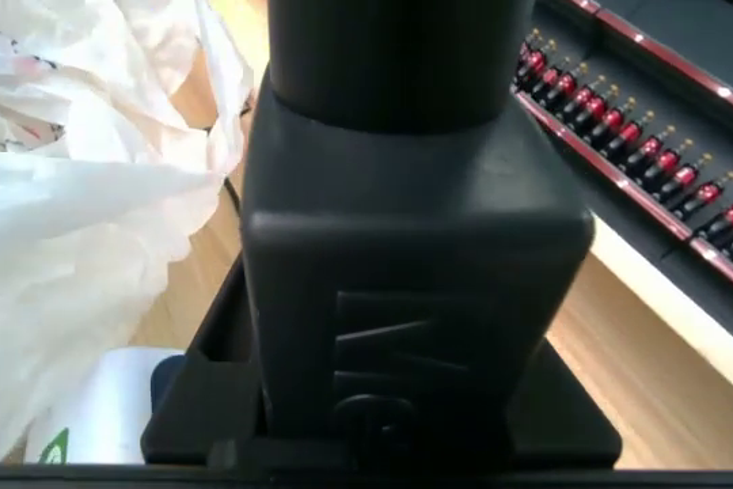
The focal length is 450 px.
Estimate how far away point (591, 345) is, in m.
0.349
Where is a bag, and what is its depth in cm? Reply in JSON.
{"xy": [57, 175], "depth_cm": 10.6}
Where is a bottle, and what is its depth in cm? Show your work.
Position in the image: (630, 133)
Edges: (605, 156), (652, 113)
Apparent size = sqrt((652 - 605)**2 + (156 - 113)**2) = 64 px
Physical size ~ 21.9 cm
Distance = focal length * physical size / apparent size = 450 * 21.9 / 64 = 154.0 cm
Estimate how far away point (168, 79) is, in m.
0.294
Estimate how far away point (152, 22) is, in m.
0.277
